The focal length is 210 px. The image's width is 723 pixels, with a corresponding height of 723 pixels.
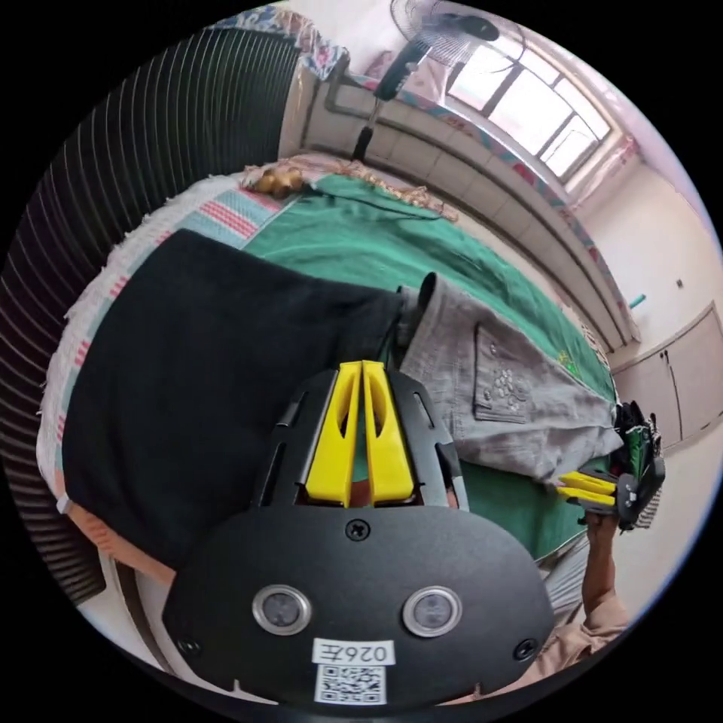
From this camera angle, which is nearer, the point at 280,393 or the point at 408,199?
the point at 280,393

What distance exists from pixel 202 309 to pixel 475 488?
1.475 feet

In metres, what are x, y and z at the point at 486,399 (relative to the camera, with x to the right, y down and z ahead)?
(0.195, 0.049, 0.302)

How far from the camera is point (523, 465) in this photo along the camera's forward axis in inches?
11.14

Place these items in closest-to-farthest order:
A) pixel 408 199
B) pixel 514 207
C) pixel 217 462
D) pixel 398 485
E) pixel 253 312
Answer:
pixel 398 485, pixel 217 462, pixel 253 312, pixel 408 199, pixel 514 207

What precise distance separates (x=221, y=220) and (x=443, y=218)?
666mm

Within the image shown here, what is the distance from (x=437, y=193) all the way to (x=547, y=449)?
57.52 inches

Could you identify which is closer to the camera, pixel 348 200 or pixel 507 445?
pixel 507 445

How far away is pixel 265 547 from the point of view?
40mm

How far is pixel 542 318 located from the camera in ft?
1.892

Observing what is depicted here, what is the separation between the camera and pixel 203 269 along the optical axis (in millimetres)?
211

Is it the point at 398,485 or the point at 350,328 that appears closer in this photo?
the point at 398,485

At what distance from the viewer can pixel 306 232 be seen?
0.357 m

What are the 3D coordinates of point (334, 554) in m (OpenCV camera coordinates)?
(-0.008, 0.047, 0.041)

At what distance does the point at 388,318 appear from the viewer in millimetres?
262

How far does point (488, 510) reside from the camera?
262mm

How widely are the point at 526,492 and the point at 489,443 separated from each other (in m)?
0.186

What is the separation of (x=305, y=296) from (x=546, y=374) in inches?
21.85

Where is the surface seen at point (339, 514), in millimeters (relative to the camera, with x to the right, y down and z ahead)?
(-7, 40, 50)

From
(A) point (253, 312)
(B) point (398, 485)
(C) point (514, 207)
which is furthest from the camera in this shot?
(C) point (514, 207)

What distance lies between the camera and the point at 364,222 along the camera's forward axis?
43.6cm

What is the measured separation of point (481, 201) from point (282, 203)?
4.466 feet

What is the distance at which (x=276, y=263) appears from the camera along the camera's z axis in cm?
30.2
